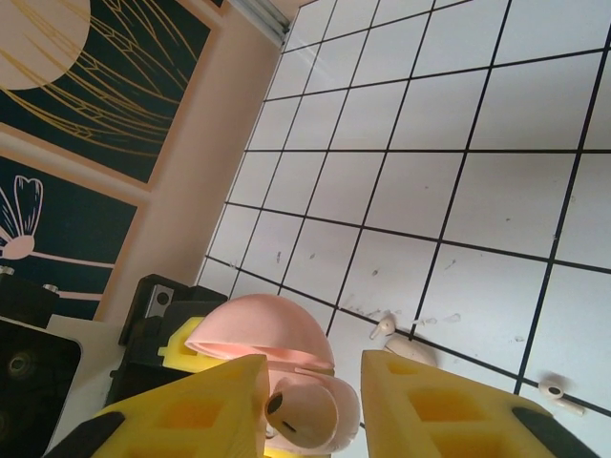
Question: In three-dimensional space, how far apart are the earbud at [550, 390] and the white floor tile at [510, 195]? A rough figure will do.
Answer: Roughly 170 millimetres.

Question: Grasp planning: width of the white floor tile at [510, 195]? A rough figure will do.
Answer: Close to 92 millimetres.

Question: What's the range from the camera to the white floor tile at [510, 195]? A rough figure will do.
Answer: Looks like 351 millimetres.

